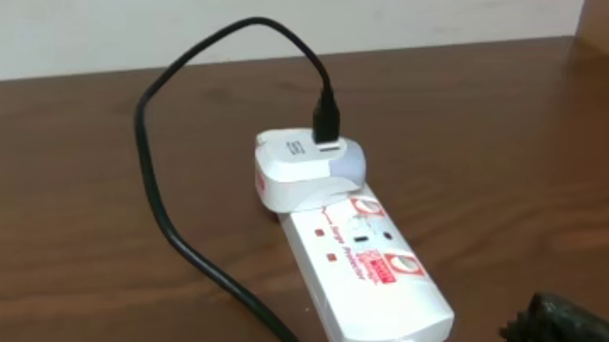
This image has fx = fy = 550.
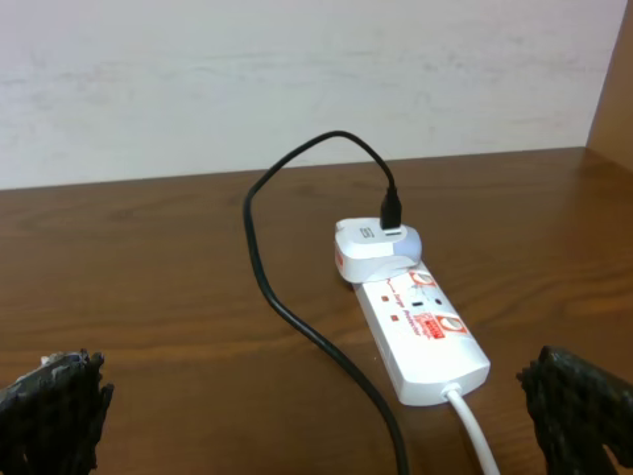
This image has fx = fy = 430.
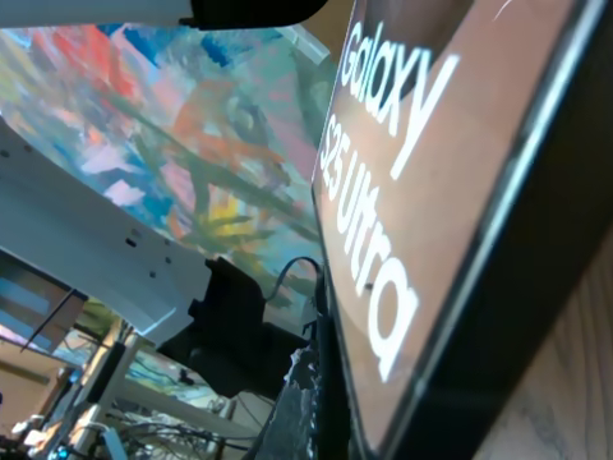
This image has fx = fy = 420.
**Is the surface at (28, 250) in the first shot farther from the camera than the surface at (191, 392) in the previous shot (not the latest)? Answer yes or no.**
yes

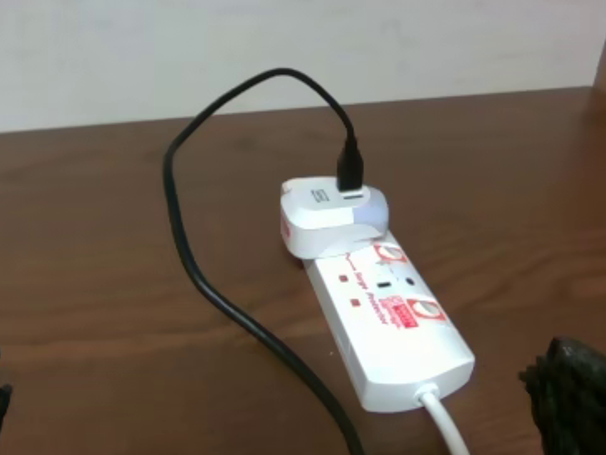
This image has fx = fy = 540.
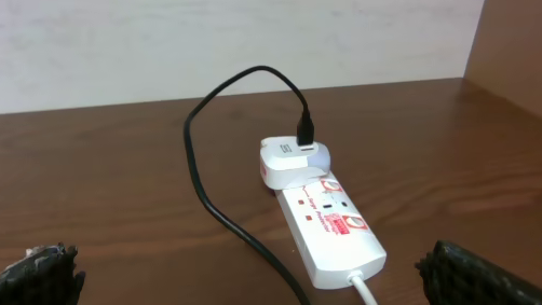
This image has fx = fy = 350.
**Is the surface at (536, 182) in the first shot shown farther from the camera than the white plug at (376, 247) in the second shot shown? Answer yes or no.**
yes

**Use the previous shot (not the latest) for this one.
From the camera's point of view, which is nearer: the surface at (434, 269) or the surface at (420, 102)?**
the surface at (434, 269)

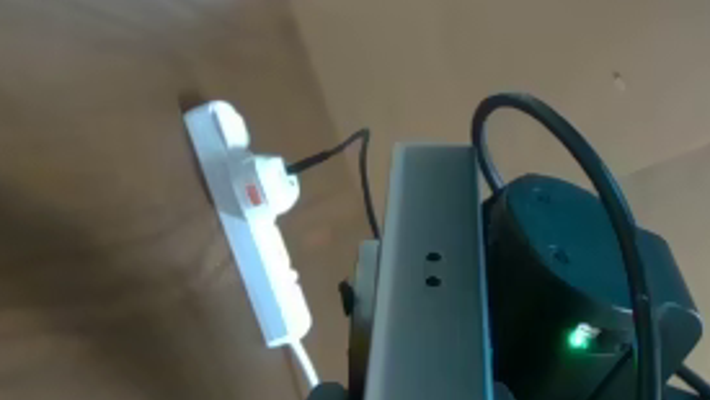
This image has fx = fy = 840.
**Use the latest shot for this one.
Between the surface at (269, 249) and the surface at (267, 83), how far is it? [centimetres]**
~28.0 cm

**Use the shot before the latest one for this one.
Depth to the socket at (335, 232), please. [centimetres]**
~29.9 cm

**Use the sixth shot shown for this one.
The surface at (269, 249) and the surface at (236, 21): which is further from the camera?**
the surface at (236, 21)

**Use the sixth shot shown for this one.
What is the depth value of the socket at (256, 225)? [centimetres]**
~71.1 cm

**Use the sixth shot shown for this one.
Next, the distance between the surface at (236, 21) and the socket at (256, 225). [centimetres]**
~30.1 cm

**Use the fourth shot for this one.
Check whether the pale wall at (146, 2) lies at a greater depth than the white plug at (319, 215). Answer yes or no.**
yes

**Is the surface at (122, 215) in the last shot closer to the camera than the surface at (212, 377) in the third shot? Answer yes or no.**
no

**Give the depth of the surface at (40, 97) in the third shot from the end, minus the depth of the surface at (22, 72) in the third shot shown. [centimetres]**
-48.0 cm

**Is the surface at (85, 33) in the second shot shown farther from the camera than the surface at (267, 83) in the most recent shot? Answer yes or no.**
no

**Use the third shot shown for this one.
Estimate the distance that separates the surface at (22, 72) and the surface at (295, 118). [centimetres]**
~69.3 cm

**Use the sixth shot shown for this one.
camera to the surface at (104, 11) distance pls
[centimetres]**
~64.5 cm

